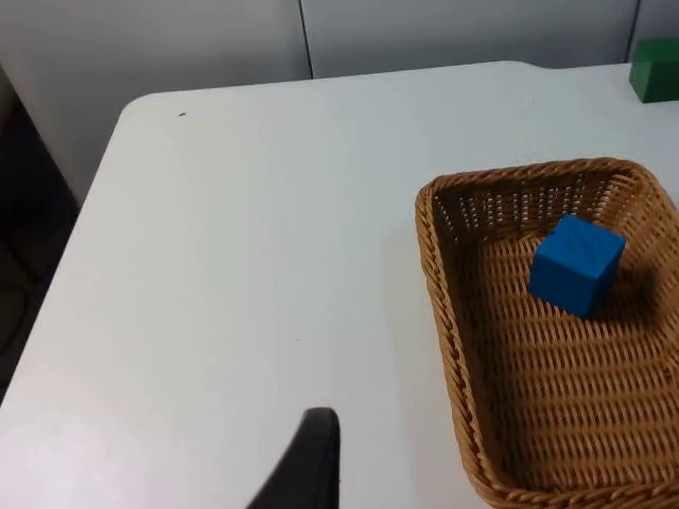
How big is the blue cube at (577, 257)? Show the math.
Physical span: about 6.9 cm
Edge pixels: (556, 305), (593, 224)
Span in pixels = sqrt((593 - 556)^2 + (305 - 224)^2) = 89 px
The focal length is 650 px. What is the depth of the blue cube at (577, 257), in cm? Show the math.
Distance = focal length * physical span / span in pixels = 650 * 6.9 / 89 = 50.4 cm
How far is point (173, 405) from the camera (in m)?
0.514
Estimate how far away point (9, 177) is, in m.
1.966
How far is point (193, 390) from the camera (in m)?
0.522
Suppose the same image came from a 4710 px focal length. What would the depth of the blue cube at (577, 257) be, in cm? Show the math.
Distance = focal length * physical span / span in pixels = 4710 * 6.9 / 89 = 365.2 cm
